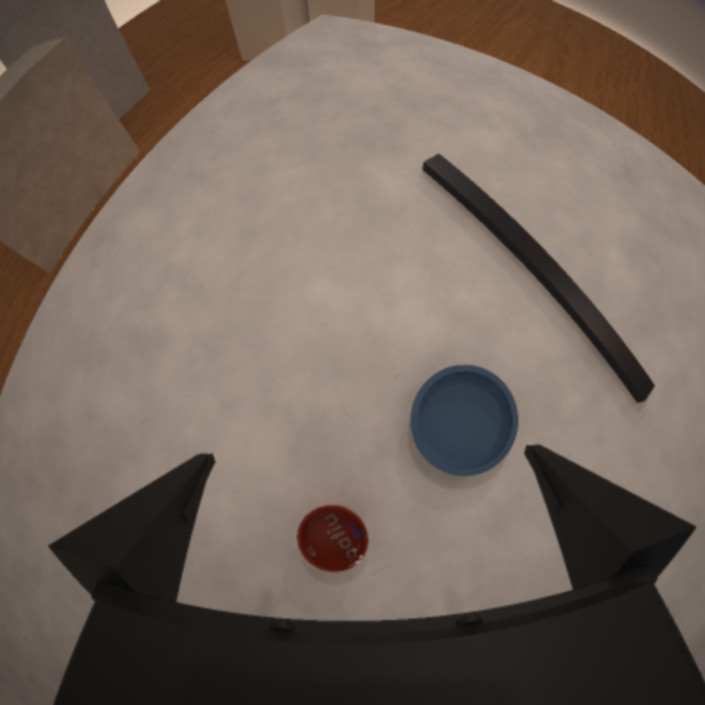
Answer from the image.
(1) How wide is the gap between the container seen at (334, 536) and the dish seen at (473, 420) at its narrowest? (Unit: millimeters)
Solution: 54
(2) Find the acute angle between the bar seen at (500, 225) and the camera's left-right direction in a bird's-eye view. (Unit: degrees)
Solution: 51
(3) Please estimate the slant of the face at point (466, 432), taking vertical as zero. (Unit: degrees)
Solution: 90
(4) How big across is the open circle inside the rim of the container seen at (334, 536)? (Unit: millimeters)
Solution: 39
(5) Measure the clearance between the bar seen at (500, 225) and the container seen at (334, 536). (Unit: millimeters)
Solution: 209
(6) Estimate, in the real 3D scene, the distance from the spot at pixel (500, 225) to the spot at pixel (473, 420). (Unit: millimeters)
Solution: 149
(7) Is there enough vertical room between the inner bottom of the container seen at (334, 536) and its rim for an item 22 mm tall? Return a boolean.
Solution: False
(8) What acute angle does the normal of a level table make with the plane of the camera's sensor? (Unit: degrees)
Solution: 76
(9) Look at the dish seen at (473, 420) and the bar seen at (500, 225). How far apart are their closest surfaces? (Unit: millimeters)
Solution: 84
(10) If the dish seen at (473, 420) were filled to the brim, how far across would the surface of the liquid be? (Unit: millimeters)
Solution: 63
